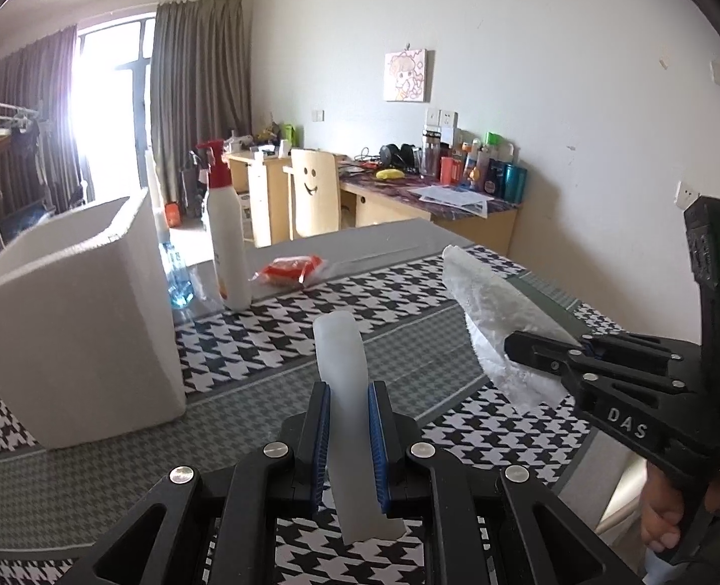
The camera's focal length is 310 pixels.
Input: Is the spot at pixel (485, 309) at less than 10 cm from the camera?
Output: no
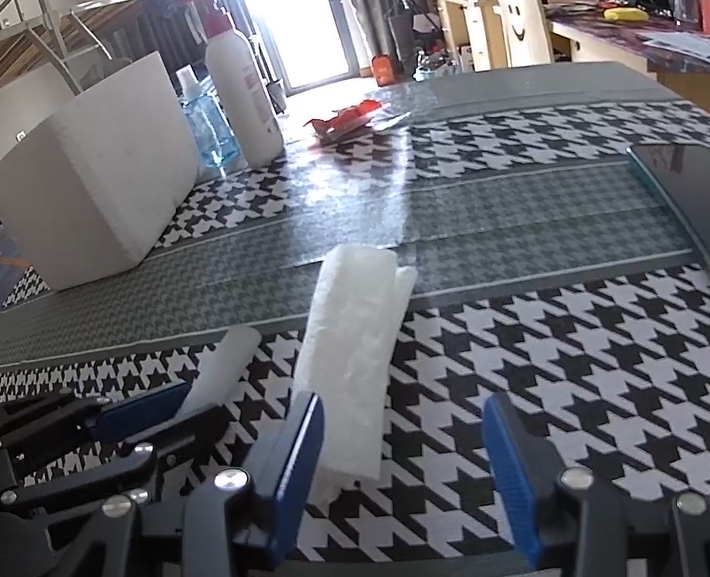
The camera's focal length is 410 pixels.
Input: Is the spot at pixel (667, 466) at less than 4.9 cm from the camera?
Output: no
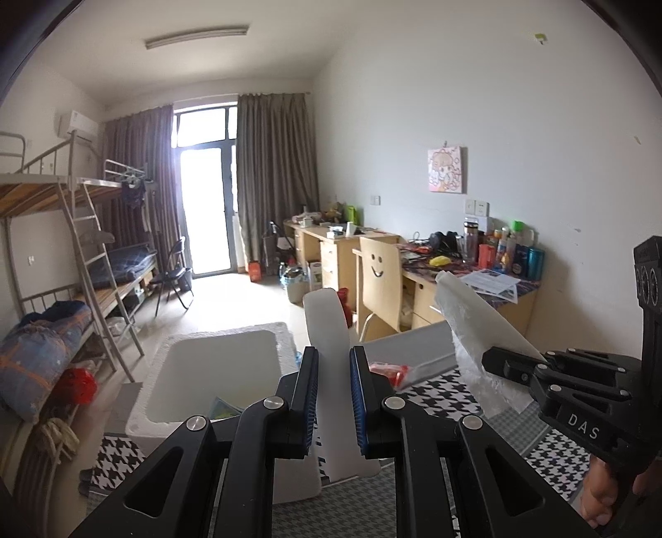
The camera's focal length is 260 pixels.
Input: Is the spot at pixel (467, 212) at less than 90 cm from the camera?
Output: no
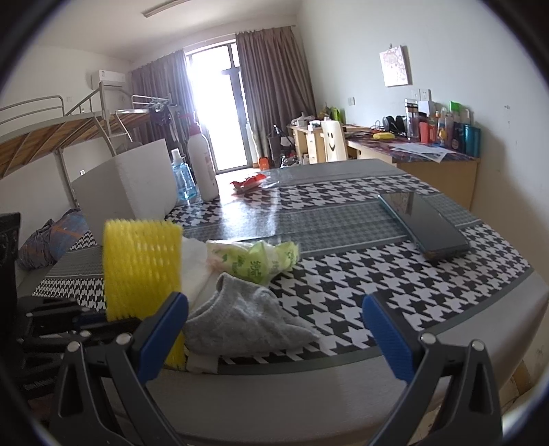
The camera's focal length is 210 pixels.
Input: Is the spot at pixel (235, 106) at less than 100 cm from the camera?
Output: no
